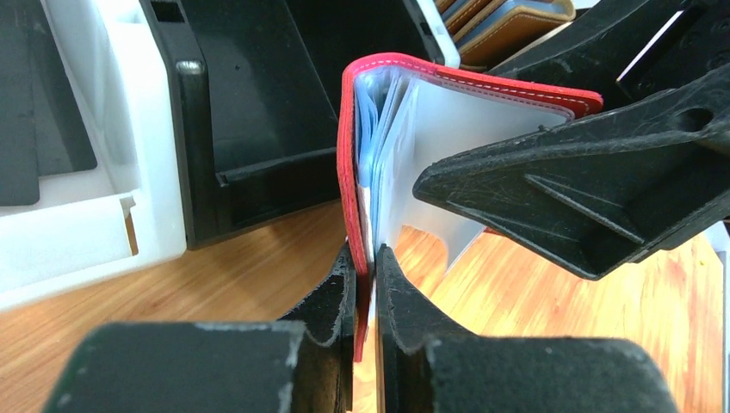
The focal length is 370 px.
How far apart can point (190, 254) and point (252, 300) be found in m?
0.033

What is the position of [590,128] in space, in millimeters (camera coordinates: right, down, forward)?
(67, -25, 114)

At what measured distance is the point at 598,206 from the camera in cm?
12.8

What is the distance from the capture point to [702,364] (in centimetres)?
41.3

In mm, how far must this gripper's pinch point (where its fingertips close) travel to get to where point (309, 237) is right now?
53

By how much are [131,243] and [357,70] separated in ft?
0.306

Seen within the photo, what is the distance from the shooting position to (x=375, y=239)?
0.122 metres

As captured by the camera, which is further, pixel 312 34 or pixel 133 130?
pixel 312 34

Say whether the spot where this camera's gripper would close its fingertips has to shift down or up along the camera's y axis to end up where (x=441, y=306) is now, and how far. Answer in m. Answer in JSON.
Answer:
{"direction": "down", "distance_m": 0.041}

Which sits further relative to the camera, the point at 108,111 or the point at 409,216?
the point at 409,216

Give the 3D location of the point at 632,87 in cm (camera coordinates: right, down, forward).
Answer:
(10.7, -5.0, 15.1)

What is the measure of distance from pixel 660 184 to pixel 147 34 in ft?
0.535

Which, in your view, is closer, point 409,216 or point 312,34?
point 409,216

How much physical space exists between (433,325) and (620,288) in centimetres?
37.4

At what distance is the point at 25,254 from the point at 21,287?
10 millimetres

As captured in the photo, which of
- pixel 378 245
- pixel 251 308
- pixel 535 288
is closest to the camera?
pixel 378 245

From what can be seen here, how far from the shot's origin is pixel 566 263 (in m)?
0.139

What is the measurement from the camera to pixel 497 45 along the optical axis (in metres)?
0.195

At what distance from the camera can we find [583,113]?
134 millimetres

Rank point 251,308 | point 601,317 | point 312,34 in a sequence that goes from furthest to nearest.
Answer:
1. point 601,317
2. point 312,34
3. point 251,308

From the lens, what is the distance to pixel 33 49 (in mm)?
149

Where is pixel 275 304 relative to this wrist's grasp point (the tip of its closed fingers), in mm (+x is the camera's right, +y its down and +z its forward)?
(-43, 26, 22)

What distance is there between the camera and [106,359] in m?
0.032

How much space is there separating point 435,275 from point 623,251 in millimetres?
115

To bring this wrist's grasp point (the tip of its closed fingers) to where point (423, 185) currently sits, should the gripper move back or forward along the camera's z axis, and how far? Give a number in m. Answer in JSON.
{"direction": "back", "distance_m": 0.019}

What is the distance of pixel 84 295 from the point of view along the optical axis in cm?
13.4

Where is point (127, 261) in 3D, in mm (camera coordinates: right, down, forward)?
(-77, 16, 117)
